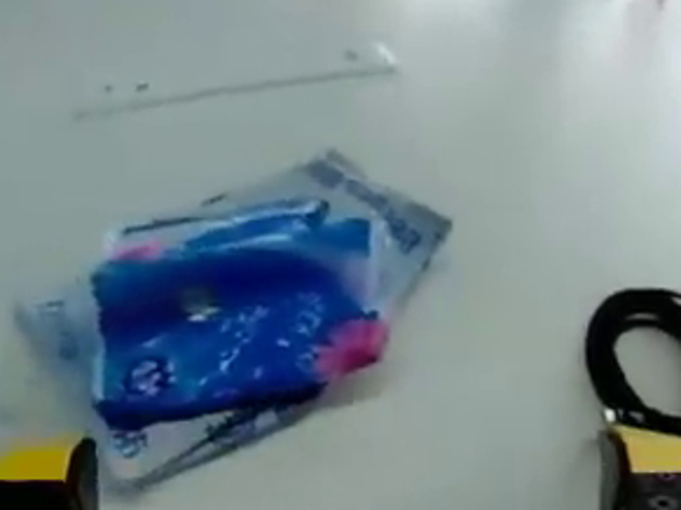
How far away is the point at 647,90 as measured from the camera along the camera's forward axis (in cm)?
49.8

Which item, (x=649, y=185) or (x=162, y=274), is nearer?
(x=162, y=274)

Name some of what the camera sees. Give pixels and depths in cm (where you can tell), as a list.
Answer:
- white table (473, 148): 36.8 cm
- thin light strip (239, 83): 40.5 cm
- coiled black cable (663, 363)
- blue plastic packet (239, 335): 21.9 cm

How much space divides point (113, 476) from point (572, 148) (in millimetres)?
403

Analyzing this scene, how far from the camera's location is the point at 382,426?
21.8cm

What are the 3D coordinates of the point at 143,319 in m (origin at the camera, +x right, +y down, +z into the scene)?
(-0.087, 0.029, 0.209)

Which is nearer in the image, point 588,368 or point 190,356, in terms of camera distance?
point 190,356

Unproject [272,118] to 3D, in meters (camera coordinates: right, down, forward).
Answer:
(-0.052, -0.106, 0.372)

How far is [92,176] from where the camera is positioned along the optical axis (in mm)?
313

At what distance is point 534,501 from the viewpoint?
0.196 metres

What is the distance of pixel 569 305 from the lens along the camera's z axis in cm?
27.3

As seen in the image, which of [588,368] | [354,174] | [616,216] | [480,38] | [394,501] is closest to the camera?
[394,501]

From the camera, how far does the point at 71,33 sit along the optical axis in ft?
1.542

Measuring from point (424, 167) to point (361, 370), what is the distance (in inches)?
6.62

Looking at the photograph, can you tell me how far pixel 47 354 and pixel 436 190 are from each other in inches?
10.09

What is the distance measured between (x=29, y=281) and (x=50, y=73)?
27.1 centimetres

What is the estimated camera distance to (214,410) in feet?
0.663

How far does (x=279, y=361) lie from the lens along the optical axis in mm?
215
